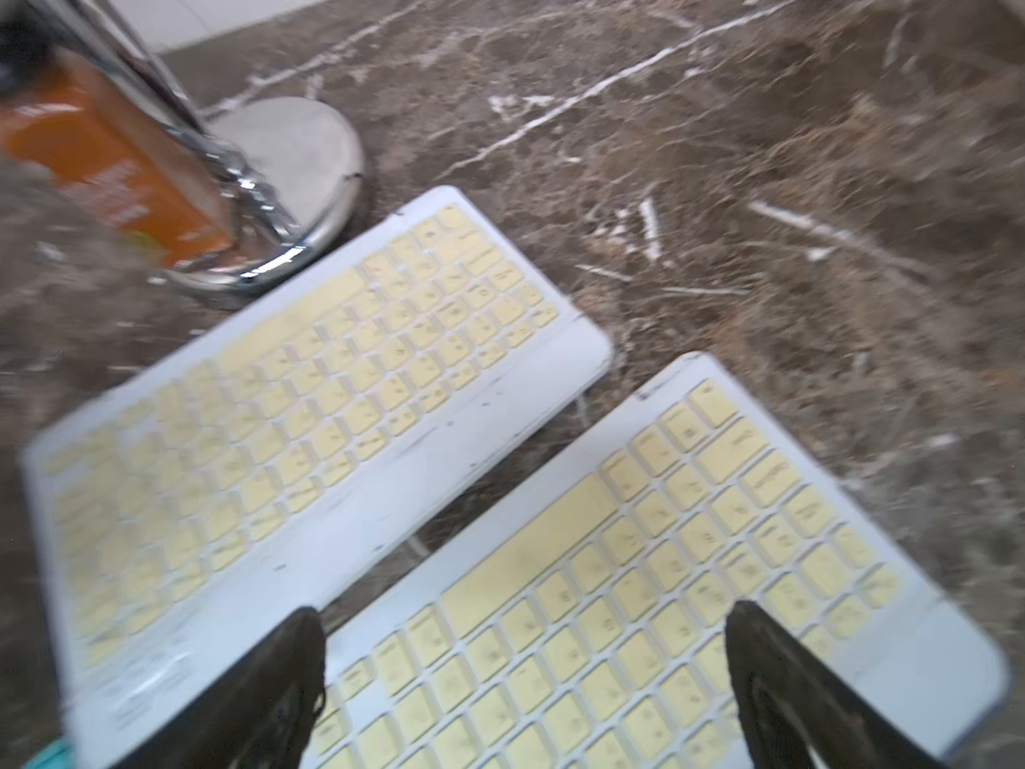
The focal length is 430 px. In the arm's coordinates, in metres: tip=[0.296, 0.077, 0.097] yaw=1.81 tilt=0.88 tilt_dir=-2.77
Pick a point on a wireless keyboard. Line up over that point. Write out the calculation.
Wireless keyboard: at (234, 482)
Where the gripper would land: (560, 607)
Gap right in the picture ~ -0.160 m
Gap up in the picture ~ 0.049 m
Picture right, in the arm's axes = (cos(yaw), sin(yaw)) = (cos(1.81), sin(1.81)) = (-0.237, 0.972)
Picture up, in the arm's axes = (-sin(yaw), cos(yaw)) = (-0.972, -0.237)
Move = gap right * picture right + gap up * picture up = -0.160 * (-0.237, 0.972) + 0.049 * (-0.972, -0.237) = (-0.010, -0.167) m
Goal = tip + move = (0.296, 0.077) + (-0.010, -0.167) = (0.286, -0.090) m
Length of the move = sqrt((-0.010)**2 + (-0.167)**2) = 0.167 m
Lined up before the move (within 0.02 m)? 0.167 >= 0.02, so no
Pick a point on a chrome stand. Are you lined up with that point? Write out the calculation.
Chrome stand: at (280, 150)
Where the gripper would land: (560, 607)
Gap right in the picture ~ -0.167 m
Gap up in the picture ~ 0.238 m
Picture right, in the arm's axes = (cos(yaw), sin(yaw)) = (cos(1.81), sin(1.81)) = (-0.237, 0.972)
Picture up, in the arm's axes = (-sin(yaw), cos(yaw)) = (-0.972, -0.237)
Move = gap right * picture right + gap up * picture up = -0.167 * (-0.237, 0.972) + 0.238 * (-0.972, -0.237) = (-0.192, -0.219) m
Goal = tip + move = (0.296, 0.077) + (-0.192, -0.219) = (0.104, -0.142) m
Length of the move = sqrt((-0.192)**2 + (-0.219)**2) = 0.291 m
Lined up (within 0.02 m)? 0.291 >= 0.02, so no
